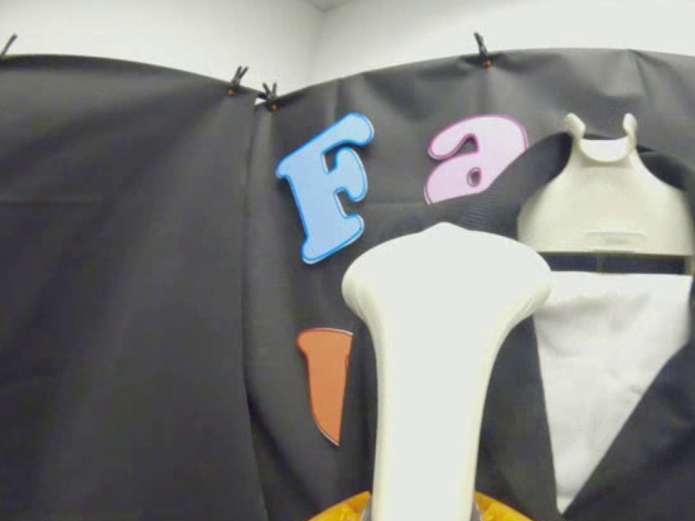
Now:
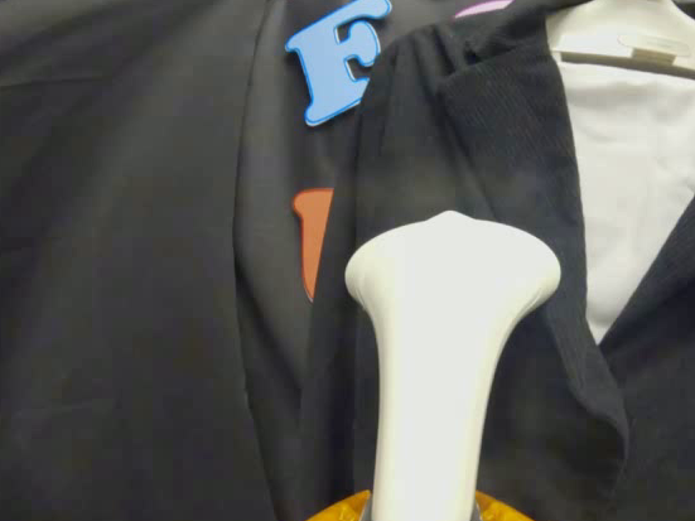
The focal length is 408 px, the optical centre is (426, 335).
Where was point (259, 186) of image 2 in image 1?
[264, 320]
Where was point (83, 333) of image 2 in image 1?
[109, 455]
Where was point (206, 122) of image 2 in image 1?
[209, 256]
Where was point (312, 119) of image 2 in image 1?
[308, 256]
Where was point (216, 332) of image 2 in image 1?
[233, 455]
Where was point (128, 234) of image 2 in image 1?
[145, 366]
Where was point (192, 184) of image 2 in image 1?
[201, 318]
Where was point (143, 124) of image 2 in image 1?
[149, 257]
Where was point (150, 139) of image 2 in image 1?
[158, 273]
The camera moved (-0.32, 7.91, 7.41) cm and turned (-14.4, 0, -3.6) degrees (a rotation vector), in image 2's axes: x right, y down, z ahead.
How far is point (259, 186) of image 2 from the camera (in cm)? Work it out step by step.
Same point in image 1: (264, 320)
Lens distortion: too large to triangulate
Estimated depth ≈ 71.9 cm
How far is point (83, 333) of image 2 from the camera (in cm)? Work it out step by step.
Same point in image 1: (109, 455)
Lens distortion: too large to triangulate
Estimated depth ≈ 51.8 cm
